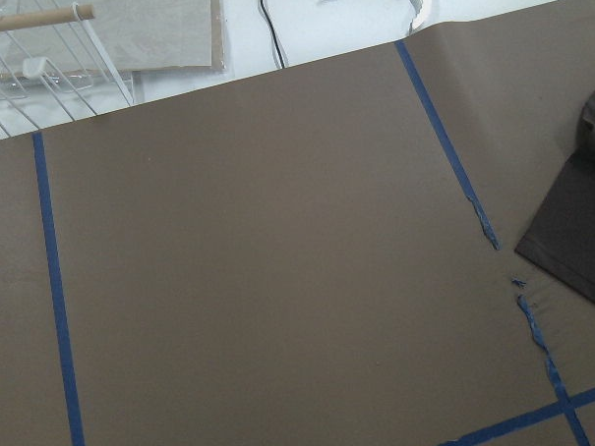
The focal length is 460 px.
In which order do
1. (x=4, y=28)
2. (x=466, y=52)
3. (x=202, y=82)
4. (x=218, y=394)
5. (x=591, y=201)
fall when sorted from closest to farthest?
(x=218, y=394) < (x=4, y=28) < (x=591, y=201) < (x=466, y=52) < (x=202, y=82)

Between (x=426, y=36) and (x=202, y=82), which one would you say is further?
(x=202, y=82)

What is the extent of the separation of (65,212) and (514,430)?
0.454 metres

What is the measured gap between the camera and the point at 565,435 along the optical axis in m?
0.384

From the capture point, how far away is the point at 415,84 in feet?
1.627

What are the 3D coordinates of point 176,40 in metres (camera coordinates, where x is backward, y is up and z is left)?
(-0.620, 0.248, 0.164)

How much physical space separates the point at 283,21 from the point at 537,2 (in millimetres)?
373

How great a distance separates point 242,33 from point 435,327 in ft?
1.546

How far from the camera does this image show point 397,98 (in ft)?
1.609

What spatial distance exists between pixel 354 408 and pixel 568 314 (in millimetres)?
214

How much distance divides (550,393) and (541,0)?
564 mm

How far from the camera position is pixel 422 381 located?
0.398 meters

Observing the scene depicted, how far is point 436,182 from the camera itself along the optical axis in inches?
18.08

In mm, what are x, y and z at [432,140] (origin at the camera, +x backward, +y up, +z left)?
(-474, 85, -140)

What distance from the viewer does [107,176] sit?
459mm

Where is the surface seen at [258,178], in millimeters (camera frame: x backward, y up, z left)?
(-459, 45, 40)

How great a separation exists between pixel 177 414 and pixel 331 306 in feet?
0.529

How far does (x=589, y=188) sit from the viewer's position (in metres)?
0.459

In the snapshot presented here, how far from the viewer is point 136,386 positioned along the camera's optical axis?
39.5 centimetres

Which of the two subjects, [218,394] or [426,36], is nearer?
[218,394]

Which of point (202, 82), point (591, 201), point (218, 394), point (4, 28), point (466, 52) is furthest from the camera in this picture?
point (202, 82)

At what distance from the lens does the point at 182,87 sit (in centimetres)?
60.9

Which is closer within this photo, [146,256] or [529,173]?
[146,256]
